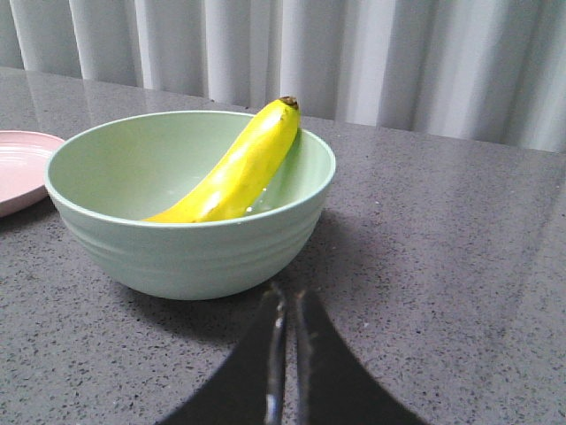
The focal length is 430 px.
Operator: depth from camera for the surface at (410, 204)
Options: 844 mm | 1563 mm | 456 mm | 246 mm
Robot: 456 mm
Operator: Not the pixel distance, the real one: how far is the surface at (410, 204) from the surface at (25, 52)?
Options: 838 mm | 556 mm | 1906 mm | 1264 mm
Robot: 838 mm
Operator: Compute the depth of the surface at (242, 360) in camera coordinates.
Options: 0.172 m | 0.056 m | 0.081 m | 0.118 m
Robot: 0.081 m
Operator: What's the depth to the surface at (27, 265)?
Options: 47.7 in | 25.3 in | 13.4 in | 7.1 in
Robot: 13.4 in
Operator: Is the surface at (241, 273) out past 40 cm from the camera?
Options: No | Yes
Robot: No
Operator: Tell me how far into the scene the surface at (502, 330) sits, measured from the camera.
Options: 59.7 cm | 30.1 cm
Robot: 30.1 cm
